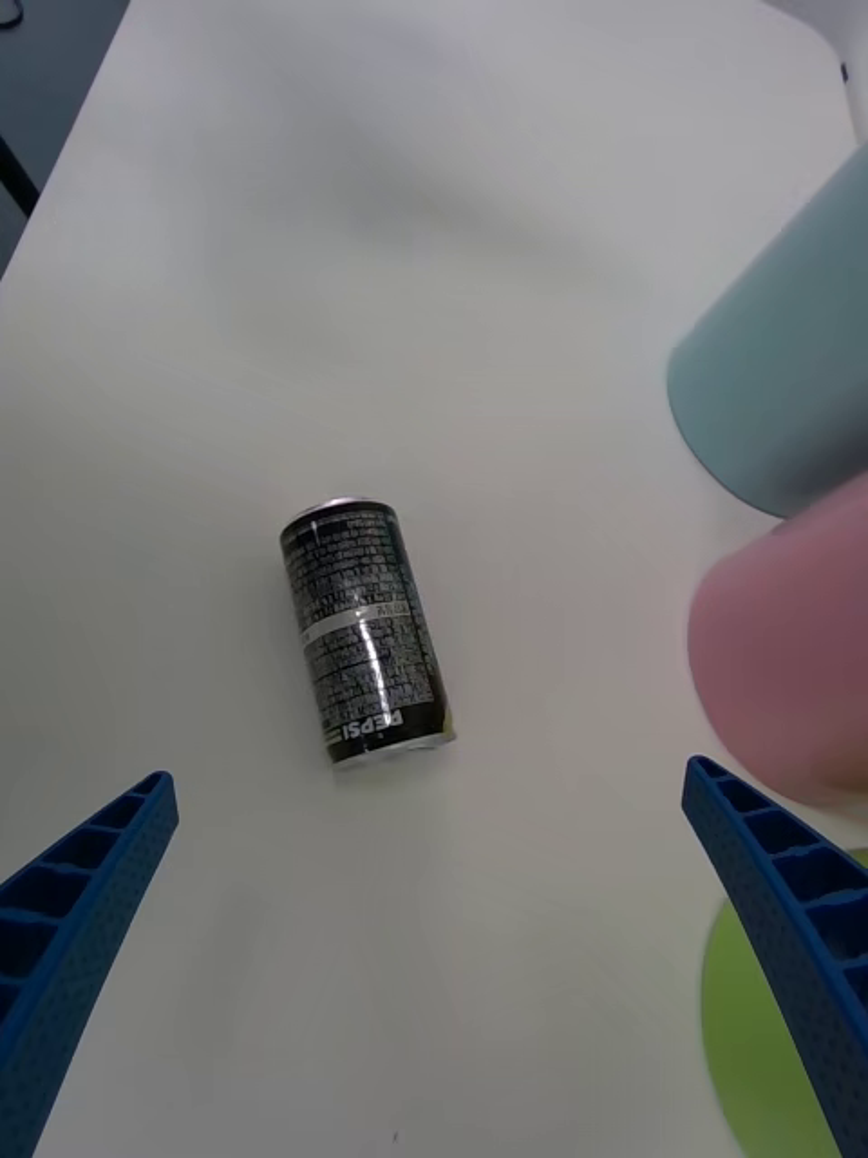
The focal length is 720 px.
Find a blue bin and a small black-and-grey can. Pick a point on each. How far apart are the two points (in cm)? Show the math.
Blue bin: at (783, 359), depth ≈ 36.9 cm
Small black-and-grey can: at (364, 634), depth ≈ 27.2 cm
Offset across the image ≈ 25.1 cm
Depth offset = 36.9 − 27.2 = 9.7 cm
Straight-line distance = √(offset across the image² + depth offset²) = √(25.1² + 9.7²) = 26.9 cm
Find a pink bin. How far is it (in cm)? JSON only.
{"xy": [792, 648], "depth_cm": 31.7}
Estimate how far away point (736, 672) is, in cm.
34.9
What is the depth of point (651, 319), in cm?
47.2
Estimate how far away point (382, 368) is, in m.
0.38
